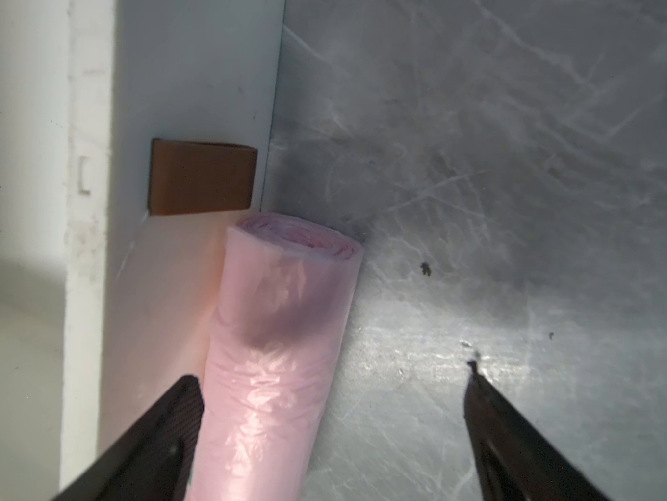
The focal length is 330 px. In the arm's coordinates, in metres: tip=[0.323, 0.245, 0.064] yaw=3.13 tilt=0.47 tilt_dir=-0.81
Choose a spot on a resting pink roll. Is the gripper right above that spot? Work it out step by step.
Resting pink roll: pixel (292, 262)
Where the gripper would land: (371, 315)
Error right in the image ≈ -0.017 m
Error up in the image ≈ 0.031 m
Image right, in the arm's axes = (cos(yaw), sin(yaw)) = (cos(3.13), sin(3.13)) = (-1.000, 0.012)
Image up, in the arm's axes = (-sin(yaw), cos(yaw)) = (-0.012, -1.000)
Move = error right × image right + error up × image up = -0.017 × (-1.000, 0.012) + 0.031 × (-0.012, -1.000) = (0.017, -0.031) m
Goal = tip + move = (0.323, 0.245) + (0.017, -0.031) = (0.340, 0.214) m
Length of the move = √(0.017² + (-0.031)²) = 0.035 m
Lined up (within 0.02 m)? 0.035 ≥ 0.02, so no
